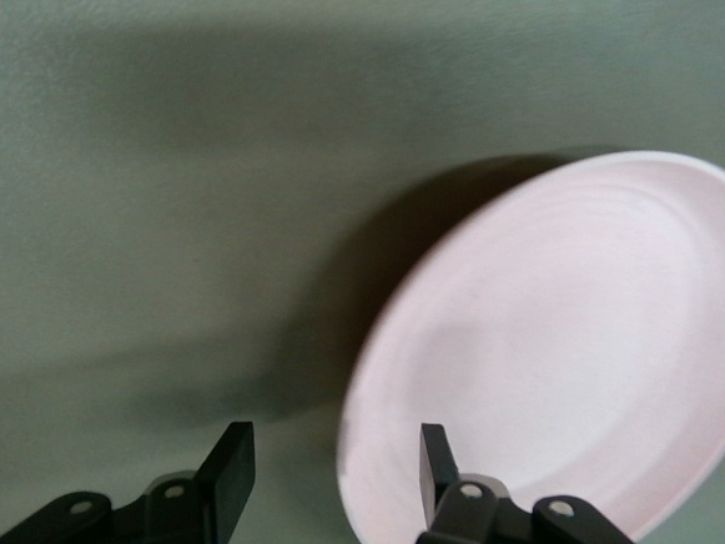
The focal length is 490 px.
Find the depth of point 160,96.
13.2 centimeters.
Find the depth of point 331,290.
16.8 centimeters.
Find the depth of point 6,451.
15.5 centimeters.
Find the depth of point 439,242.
17.5 centimeters.
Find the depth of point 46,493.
16.5 centimeters.
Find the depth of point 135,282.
14.8 centimeters.
